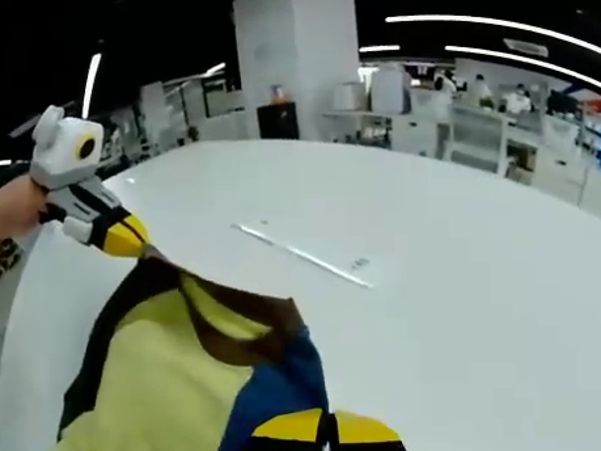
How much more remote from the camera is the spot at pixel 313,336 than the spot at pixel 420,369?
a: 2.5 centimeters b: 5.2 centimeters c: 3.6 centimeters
b
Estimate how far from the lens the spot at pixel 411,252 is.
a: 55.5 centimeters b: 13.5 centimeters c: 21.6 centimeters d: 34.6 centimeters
d
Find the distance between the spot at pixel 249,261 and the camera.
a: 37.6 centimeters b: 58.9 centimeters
a
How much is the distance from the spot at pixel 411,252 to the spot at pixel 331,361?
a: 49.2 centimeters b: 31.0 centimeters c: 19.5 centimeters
c
